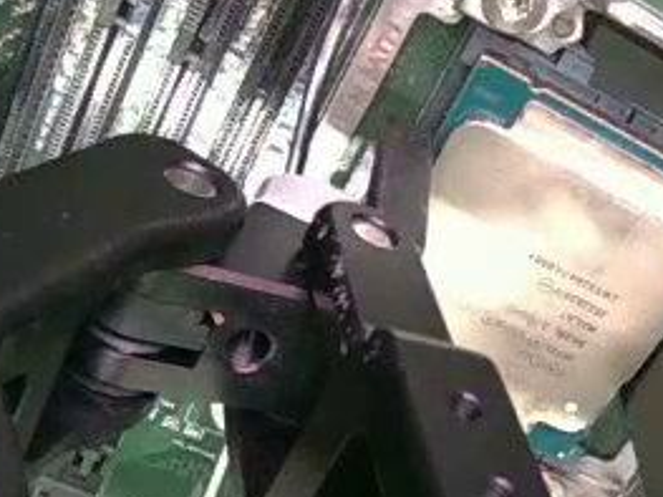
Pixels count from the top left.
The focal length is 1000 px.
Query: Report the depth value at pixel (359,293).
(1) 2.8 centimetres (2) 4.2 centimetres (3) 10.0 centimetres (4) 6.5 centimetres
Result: 3
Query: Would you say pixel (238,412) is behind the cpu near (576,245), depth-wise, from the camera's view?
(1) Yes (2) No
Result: 2
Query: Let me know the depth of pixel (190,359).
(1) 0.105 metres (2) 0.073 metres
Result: 1
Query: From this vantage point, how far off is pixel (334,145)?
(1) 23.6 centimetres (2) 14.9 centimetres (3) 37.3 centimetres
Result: 2
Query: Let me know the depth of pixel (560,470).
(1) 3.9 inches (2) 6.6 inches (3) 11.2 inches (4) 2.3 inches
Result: 2
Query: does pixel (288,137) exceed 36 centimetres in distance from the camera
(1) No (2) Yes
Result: 1
